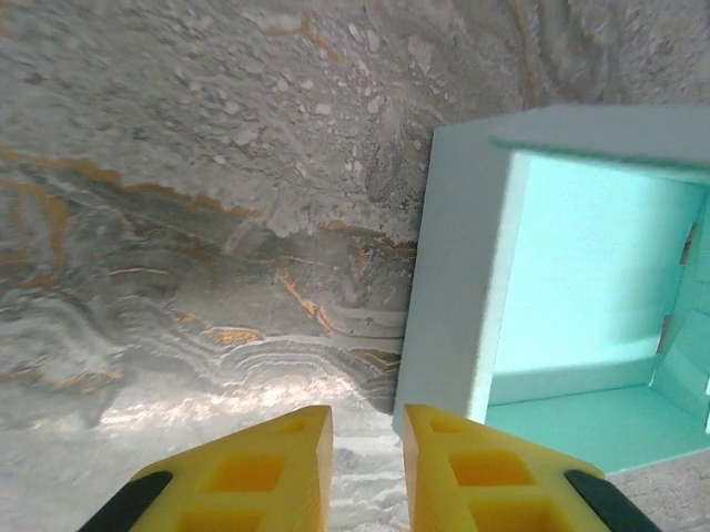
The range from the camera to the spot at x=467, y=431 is 7.5 centimetres.
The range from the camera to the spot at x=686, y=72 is 17.6 centimetres.
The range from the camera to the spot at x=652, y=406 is 18.3 centimetres.
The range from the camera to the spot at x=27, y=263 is 10.1 centimetres.
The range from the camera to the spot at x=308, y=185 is 12.4 centimetres.
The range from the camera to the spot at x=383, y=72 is 12.5 centimetres.
